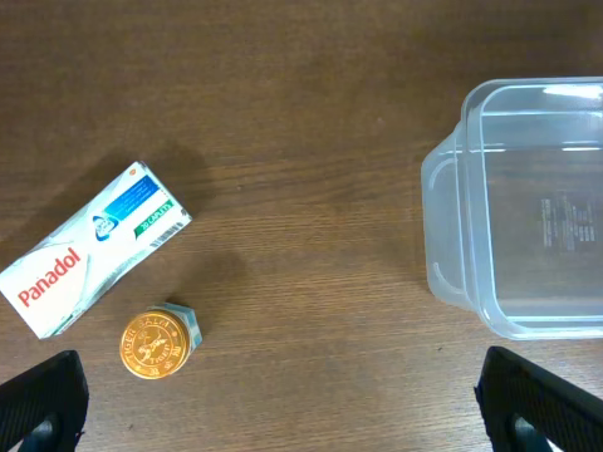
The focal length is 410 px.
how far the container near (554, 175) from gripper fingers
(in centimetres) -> 30.4
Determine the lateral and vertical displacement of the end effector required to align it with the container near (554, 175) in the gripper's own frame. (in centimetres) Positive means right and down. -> 20.4, 2.8
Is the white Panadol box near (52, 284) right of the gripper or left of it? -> left
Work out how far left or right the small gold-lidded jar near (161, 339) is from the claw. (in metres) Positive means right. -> -0.072
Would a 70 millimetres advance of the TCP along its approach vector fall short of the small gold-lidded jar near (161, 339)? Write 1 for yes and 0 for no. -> 1
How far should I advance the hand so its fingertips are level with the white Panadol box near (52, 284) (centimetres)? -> 14.2
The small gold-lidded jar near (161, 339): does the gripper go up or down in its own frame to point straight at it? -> down
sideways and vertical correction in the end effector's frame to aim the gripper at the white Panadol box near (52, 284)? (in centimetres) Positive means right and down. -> -14.7, 7.3
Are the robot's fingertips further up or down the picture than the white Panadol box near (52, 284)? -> down
